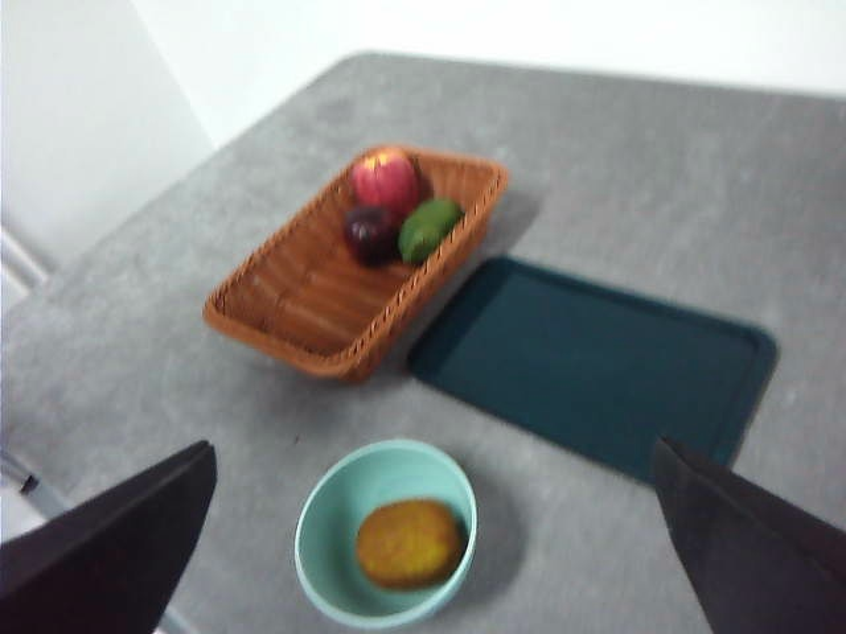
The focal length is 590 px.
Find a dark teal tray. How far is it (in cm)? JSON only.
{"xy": [603, 370], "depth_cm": 48.2}
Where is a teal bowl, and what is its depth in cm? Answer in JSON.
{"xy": [386, 472], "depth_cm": 43.0}
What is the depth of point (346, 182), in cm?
64.8
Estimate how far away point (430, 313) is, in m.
0.573
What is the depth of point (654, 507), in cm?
40.5
